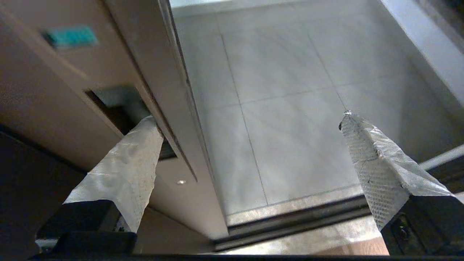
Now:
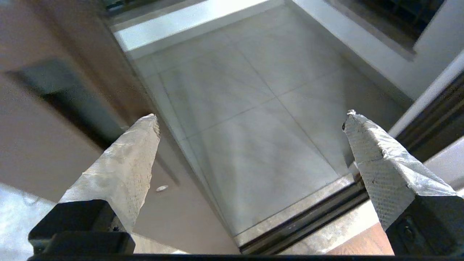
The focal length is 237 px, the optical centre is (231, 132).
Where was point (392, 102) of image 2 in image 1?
[451, 121]
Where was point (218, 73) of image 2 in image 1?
[280, 48]
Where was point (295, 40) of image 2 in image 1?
[365, 34]
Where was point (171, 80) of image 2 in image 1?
[233, 45]
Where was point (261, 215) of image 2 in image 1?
[296, 193]
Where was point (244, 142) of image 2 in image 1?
[293, 122]
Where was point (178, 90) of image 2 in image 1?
[238, 56]
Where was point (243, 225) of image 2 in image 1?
[277, 198]
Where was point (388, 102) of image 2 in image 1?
[447, 119]
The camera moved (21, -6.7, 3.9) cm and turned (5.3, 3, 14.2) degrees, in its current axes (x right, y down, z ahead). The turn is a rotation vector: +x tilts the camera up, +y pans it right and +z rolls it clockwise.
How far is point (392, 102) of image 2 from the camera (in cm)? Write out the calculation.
Same point in image 1: (451, 121)
Lens distortion: small
With the camera's turn undone = (451, 121) rotated by (-5.3, -3, -14.2) degrees = (421, 93)
Disparity in x = 421 - 392 = 29 px
Pixels from centre = 421 - 231 = 190 px
Depth = (focal length * move right - pixels from centre * move ahead) / disparity = (237 * 21 - 190 * 3.9) / 29 = (4977 - 741) / 29 = 4236 / 29 = 146.1 cm
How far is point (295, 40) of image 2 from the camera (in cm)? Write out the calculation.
Same point in image 1: (365, 34)
Lens distortion: small
With the camera's turn undone = (365, 34) rotated by (-5.3, -3, -14.2) degrees = (321, 34)
Disparity in x = 321 - 295 = 26 px
Pixels from centre = 321 - 231 = 90 px
Depth = (focal length * move right - pixels from centre * move ahead) / disparity = (237 * 21 - 90 * 3.9) / 26 = (4977 - 351) / 26 = 4626 / 26 = 177.9 cm
